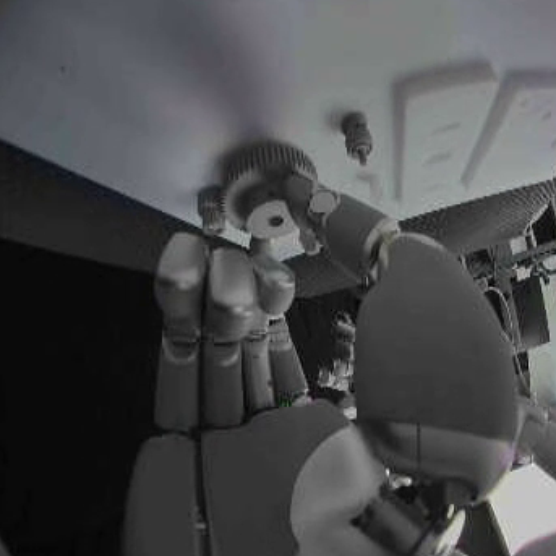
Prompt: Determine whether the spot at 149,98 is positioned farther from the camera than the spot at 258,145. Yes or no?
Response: no

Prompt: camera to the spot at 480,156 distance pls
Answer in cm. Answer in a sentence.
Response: In this image, the depth of the spot at 480,156 is roughly 10.5 centimeters.

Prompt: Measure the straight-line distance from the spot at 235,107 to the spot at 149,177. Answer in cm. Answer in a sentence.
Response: From the spot at 235,107 to the spot at 149,177 it is 6.7 centimeters.

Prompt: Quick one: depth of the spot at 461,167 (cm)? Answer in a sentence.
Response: From the lens, the spot at 461,167 is about 12.0 centimeters away.

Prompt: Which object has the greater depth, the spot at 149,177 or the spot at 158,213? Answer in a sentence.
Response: Depth comparison of the spot at 149,177 and the spot at 158,213: the farther is the spot at 158,213.

